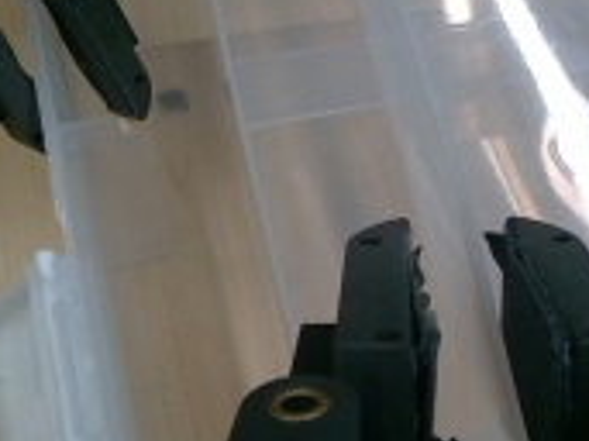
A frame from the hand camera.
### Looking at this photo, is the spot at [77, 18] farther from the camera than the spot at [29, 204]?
No

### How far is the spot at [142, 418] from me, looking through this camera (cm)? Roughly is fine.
27

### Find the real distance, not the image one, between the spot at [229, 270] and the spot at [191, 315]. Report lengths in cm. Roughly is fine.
2

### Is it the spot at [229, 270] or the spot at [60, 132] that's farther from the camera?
spot at [229, 270]

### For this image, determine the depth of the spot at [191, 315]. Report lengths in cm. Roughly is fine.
28

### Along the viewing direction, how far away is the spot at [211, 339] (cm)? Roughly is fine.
28

